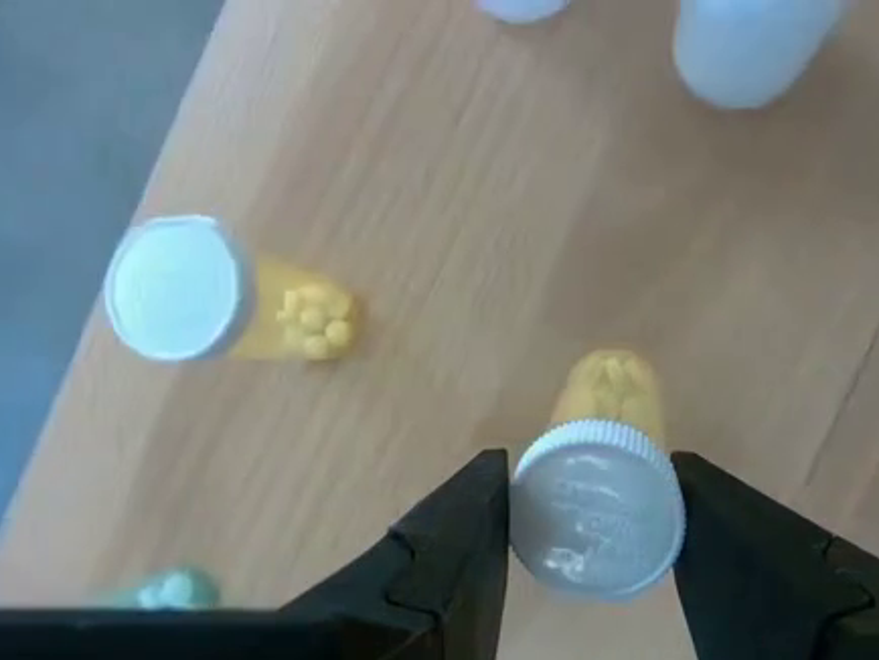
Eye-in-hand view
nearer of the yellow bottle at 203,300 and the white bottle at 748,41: the yellow bottle
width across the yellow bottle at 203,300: 2.2 cm
